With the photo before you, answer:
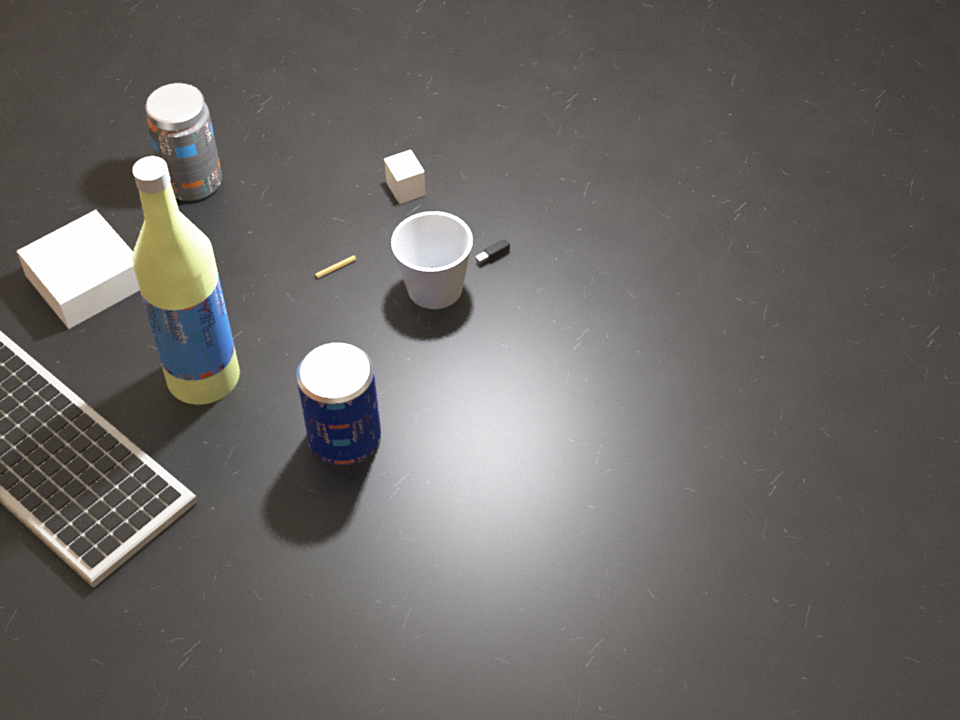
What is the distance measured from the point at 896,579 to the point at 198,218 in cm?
85.8

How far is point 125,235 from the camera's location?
5.836 ft

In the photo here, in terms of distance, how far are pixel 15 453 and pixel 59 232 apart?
0.279m

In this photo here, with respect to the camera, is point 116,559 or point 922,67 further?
point 922,67

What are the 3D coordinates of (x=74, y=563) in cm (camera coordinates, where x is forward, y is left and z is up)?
(149.5, 38.4, -19.3)

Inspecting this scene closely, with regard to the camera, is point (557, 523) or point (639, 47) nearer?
point (557, 523)

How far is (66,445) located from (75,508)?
3.17 inches

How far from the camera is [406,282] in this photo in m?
1.681

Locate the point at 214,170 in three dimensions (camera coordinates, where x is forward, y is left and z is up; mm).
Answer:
(1794, 301, 215)

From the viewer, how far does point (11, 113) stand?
191.0cm

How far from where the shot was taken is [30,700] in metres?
1.422

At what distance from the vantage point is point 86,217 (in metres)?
1.740

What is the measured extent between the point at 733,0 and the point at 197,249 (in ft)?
2.842

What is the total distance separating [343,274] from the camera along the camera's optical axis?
5.692ft

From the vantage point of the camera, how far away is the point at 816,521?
152.2 cm

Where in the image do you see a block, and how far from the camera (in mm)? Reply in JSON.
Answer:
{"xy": [405, 177], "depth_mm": 1771}

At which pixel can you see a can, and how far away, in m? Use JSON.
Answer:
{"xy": [339, 403], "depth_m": 1.492}

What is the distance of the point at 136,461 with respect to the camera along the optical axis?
1563 mm

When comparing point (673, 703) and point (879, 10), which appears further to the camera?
point (879, 10)
